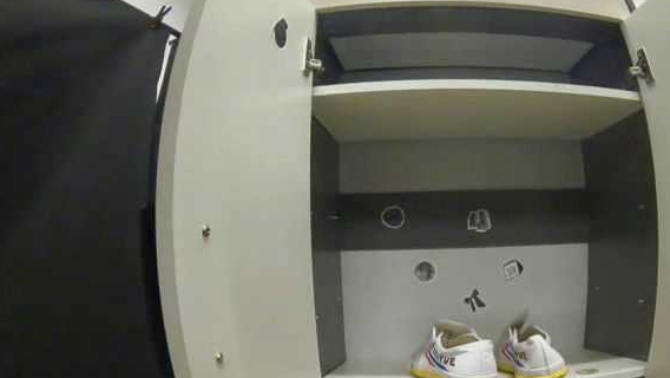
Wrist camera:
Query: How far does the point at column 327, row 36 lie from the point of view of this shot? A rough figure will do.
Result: 56cm
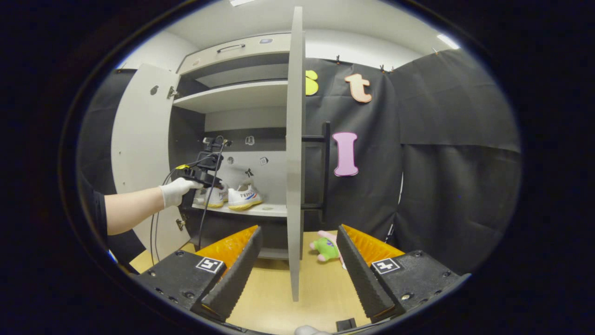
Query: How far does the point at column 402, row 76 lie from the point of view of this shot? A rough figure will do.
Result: 63cm
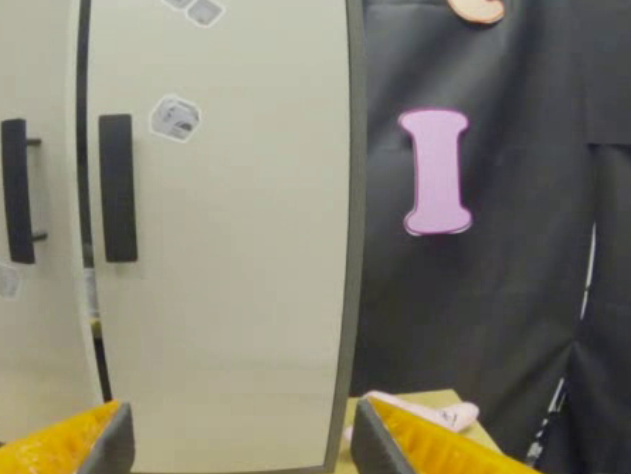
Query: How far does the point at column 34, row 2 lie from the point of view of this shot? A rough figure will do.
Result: 32cm
